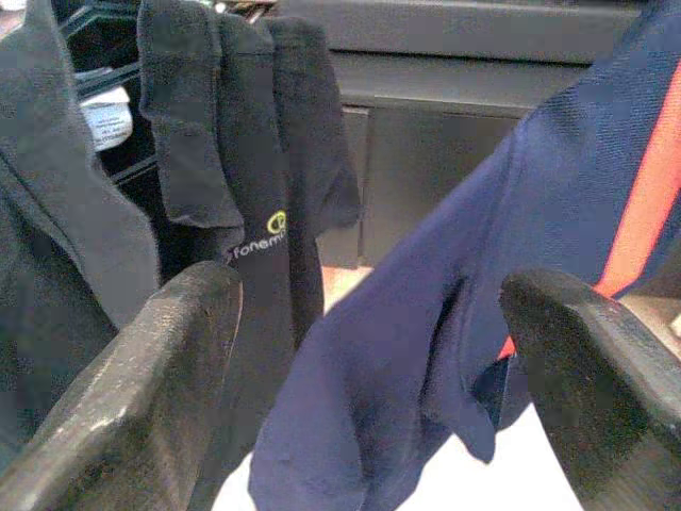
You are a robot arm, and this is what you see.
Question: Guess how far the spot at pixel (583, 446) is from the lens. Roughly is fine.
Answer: around 7 cm

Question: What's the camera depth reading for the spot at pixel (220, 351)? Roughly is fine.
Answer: around 8 cm

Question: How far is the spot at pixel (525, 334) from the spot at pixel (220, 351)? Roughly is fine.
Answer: around 6 cm

